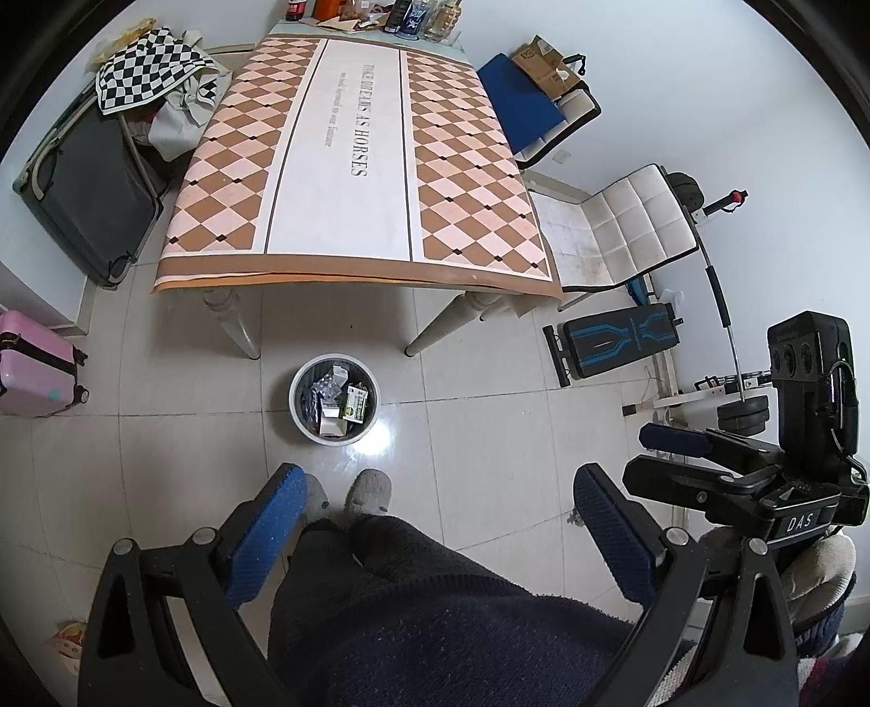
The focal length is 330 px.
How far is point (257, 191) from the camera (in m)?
0.420
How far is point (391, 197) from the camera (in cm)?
51.0
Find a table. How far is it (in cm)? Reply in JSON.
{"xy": [353, 162], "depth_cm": 49.9}
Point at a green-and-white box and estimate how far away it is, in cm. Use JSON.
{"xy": [356, 406], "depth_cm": 89.0}
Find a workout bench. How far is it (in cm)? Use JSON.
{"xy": [614, 340], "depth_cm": 155.0}
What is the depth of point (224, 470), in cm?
88.7
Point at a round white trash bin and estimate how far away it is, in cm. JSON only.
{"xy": [297, 404], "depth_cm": 83.8}
